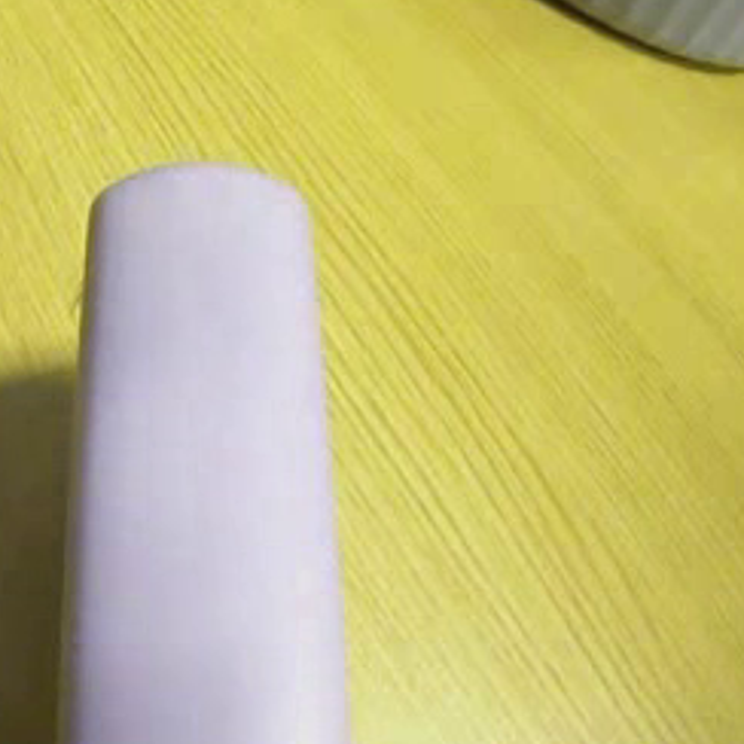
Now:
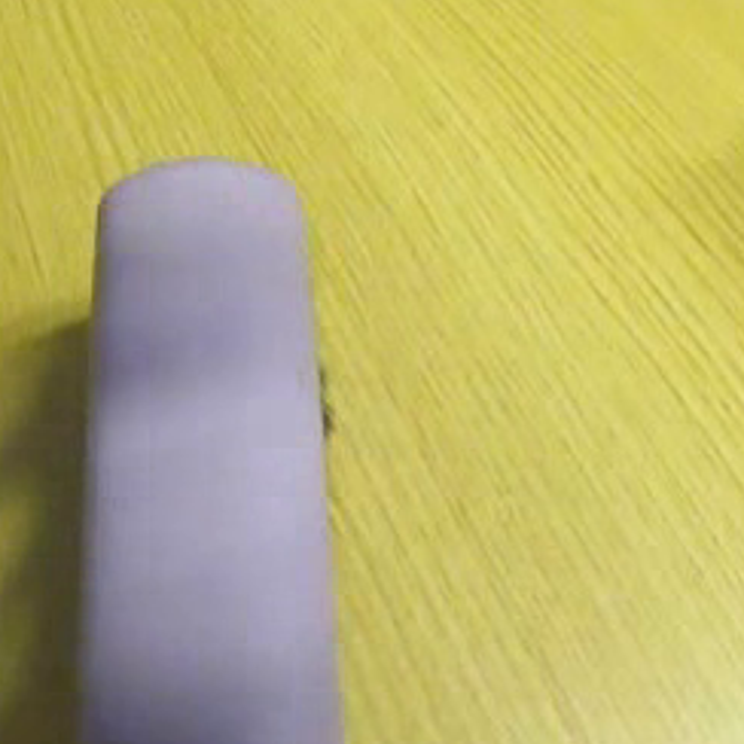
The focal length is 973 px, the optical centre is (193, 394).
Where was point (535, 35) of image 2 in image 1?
[181, 36]
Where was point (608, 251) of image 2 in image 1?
hidden
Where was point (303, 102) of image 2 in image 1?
out of view
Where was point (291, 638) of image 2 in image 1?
moved
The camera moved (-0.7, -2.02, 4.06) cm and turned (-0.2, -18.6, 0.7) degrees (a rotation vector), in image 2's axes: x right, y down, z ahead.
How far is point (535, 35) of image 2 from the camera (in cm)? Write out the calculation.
Match in image 1: (181, 36)
Lens distortion: too large to triangulate
Depth ≈ 26.2 cm
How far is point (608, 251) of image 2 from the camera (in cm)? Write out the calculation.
Match in image 1: hidden, so can't triangulate
Depth ≈ 21.6 cm
